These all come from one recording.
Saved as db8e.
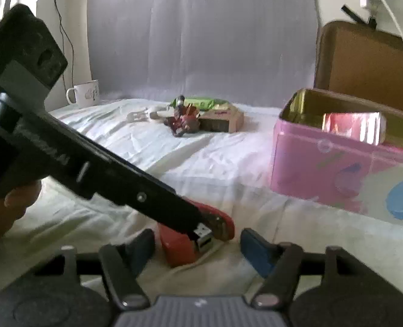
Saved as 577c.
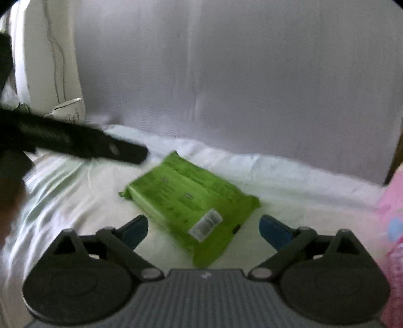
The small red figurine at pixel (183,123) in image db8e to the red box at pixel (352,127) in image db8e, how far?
around 25 cm

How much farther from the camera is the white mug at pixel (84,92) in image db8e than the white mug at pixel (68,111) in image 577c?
27 cm

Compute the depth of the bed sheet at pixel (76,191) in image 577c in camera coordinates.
around 21 cm

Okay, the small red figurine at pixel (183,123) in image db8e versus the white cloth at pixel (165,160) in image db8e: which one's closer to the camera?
the white cloth

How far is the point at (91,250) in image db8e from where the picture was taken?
around 14 cm

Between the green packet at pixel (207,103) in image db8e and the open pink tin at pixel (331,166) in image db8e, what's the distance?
around 32 cm

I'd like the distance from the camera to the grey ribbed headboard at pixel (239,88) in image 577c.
around 26 cm

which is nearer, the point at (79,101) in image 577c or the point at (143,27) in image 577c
the point at (143,27) in image 577c

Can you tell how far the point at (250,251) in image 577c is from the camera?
around 15 cm

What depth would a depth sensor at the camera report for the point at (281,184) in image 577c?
around 22 cm

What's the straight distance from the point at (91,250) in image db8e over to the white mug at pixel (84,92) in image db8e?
around 63 cm

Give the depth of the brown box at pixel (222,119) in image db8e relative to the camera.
around 35 cm

